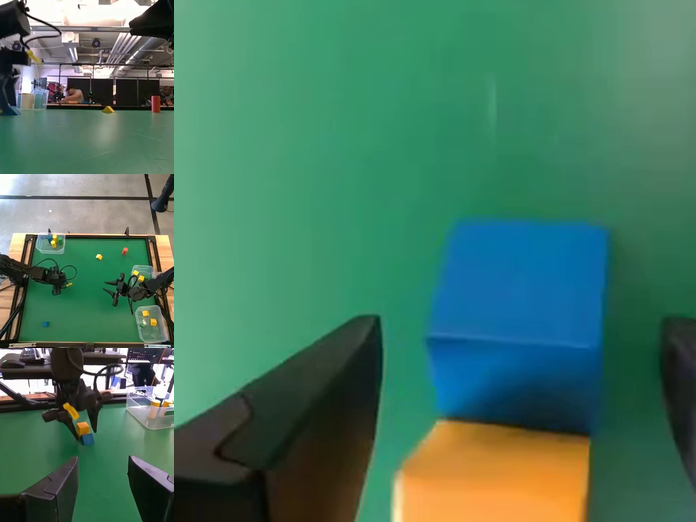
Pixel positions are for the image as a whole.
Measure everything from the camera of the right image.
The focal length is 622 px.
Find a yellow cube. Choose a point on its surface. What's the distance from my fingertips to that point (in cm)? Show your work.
Where the fingertips would meet: at (528, 346), depth ≈ 11.0 cm
Yellow cube: at (494, 499), depth ≈ 9.4 cm
Forward = object depth − fingertip depth = 9.4 − 11.0 = -1.6 cm
Right of the fingertips ≈ -0.7 cm
Down from the fingertips ≈ 2.1 cm
Total distance = √(forward² + right² + down²) = √((-1.6)² + (-0.7)² + 2.1²) = 2.7 cm
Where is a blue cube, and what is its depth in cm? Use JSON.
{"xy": [519, 320], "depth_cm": 10.5}
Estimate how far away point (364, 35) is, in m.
0.131
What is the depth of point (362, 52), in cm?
13.1
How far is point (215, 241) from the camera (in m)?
0.138
